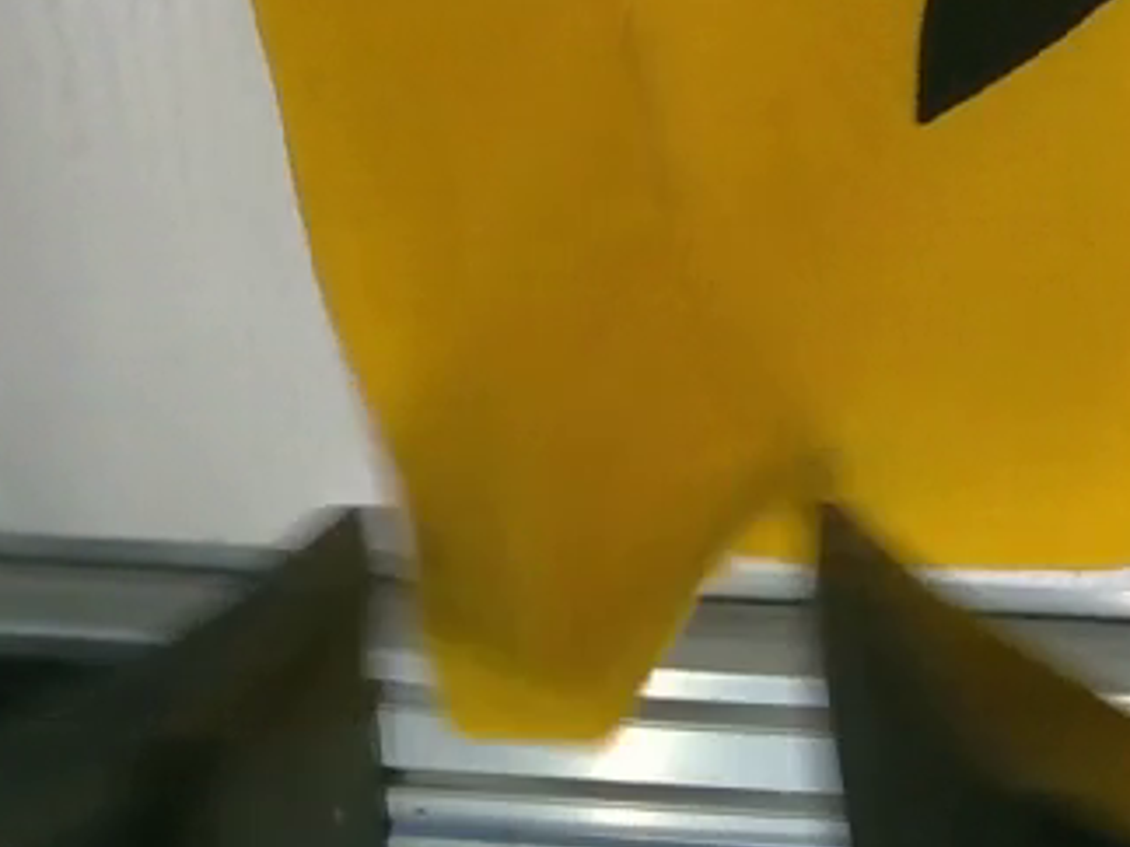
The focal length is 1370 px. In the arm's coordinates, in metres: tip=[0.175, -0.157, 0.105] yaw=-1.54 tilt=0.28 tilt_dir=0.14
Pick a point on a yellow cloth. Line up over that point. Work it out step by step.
Yellow cloth: pixel (995, 29)
Where the gripper would land: (611, 195)
Error right in the picture: about 0.058 m
Error up in the picture: about 0.024 m
Picture right, in the arm's axes = (cos(yaw), sin(yaw)) = (cos(-1.54), sin(-1.54)) = (0.031, -1.000)
Picture up, in the arm's axes = (-sin(yaw), cos(yaw)) = (1.000, 0.031)
Move = error right * picture right + error up * picture up = 0.058 * (0.031, -1.000) + 0.024 * (1.000, 0.031) = (0.026, -0.057) m
Target = tip + move = (0.175, -0.157) + (0.026, -0.057) = (0.201, -0.214) m
Length of the move = sqrt(0.026^2 + (-0.057)^2) = 0.063 m
Lined up already (within 0.02 m)? 0.063 >= 0.02, so no
